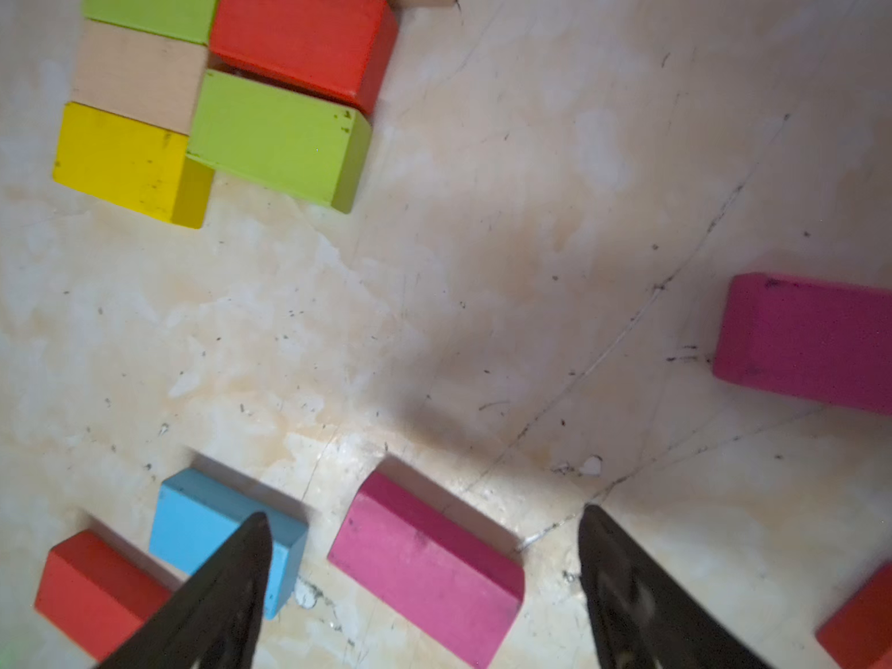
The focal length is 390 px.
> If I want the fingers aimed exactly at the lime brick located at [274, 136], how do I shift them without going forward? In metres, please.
0.050 m to the left / 0.081 m up
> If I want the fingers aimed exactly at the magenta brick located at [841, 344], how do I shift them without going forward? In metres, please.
0.104 m to the right / 0.040 m up
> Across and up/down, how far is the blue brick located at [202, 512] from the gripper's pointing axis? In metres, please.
0.081 m to the left / 0.037 m down
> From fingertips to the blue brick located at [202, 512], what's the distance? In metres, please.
Approximately 0.096 m
